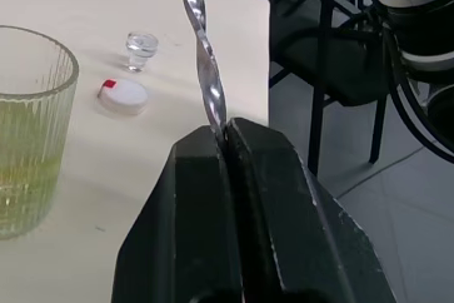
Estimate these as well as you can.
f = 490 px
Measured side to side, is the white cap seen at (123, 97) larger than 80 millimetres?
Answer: nope
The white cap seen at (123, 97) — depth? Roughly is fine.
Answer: 403 millimetres
